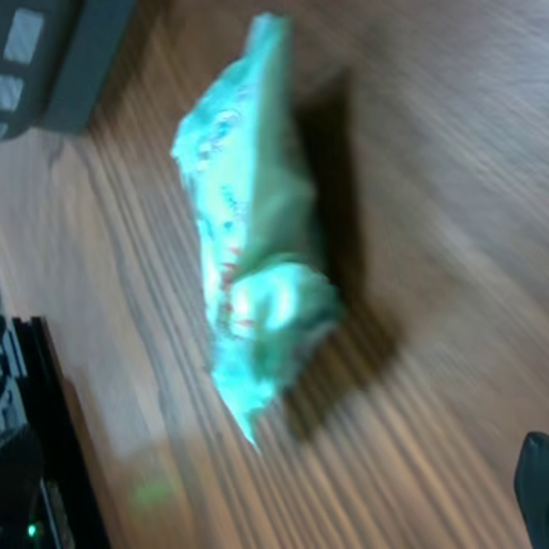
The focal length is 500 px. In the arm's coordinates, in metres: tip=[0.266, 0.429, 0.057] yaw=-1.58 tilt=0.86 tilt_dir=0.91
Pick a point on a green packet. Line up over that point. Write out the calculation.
Green packet: at (272, 296)
Spot straight below the gripper: (438, 400)
Gap right in the image ≈ -0.031 m
Gap up in the image ≈ 0.031 m
Image right, in the arm's axes = (cos(yaw), sin(yaw)) = (cos(-1.58), sin(-1.58)) = (-0.009, -1.000)
Image up, in the arm's axes = (-sin(yaw), cos(yaw)) = (1.000, -0.009)
Move = gap right × image right + gap up × image up = -0.031 × (-0.009, -1.000) + 0.031 × (1.000, -0.009) = (0.031, 0.031) m
Goal = tip + move = (0.266, 0.429) + (0.031, 0.031) = (0.297, 0.460) m
Length of the move = √(0.031² + 0.031²) = 0.044 m
Lined up already (within 0.02 m)? 0.044 ≥ 0.02, so no
